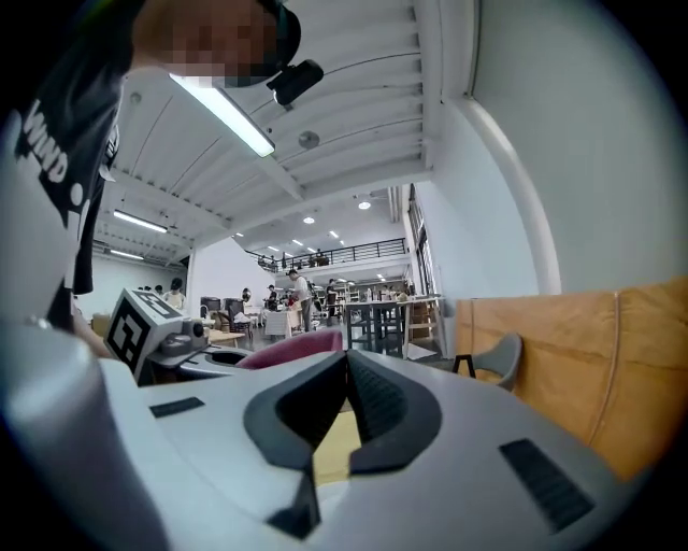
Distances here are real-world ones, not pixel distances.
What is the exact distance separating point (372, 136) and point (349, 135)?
27.7 centimetres

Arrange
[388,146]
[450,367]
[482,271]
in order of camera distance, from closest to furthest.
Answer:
[482,271] → [450,367] → [388,146]

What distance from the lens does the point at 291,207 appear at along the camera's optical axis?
2.491 metres

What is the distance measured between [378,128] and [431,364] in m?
2.838

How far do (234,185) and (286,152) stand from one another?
1.086 metres

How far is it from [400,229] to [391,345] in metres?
3.462

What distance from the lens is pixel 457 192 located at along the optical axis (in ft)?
4.449

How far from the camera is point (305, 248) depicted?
4.891 metres

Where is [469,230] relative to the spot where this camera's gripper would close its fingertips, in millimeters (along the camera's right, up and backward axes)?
(1180, 414, -1177)

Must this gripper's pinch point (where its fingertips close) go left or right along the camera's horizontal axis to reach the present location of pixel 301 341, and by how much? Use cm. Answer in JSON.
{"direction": "left", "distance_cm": 3.8}

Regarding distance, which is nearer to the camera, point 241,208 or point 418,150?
point 418,150

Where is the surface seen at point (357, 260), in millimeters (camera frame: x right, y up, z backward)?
(363, 240, -4787)

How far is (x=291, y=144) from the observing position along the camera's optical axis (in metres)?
1.614

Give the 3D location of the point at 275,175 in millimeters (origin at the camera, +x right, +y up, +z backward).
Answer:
(-929, 1242, -1878)

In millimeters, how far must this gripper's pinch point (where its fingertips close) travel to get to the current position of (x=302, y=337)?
68

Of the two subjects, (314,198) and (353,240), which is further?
(353,240)

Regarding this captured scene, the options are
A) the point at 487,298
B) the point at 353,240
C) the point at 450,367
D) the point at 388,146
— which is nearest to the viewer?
the point at 487,298

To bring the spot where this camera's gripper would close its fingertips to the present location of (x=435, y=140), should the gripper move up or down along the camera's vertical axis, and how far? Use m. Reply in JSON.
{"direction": "up", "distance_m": 1.544}

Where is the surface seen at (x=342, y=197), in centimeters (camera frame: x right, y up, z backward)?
(-4.6, 111.5, -238.5)

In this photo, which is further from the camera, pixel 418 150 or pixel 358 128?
pixel 418 150

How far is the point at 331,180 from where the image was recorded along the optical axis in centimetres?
228.3

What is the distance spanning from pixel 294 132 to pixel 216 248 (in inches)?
160.81

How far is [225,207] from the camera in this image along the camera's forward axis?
2.564 m

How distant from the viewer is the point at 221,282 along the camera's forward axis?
4.007m

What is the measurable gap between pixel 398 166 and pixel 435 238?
50.39 inches

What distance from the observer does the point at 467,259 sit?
4.619 ft

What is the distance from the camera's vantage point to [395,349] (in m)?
2.354
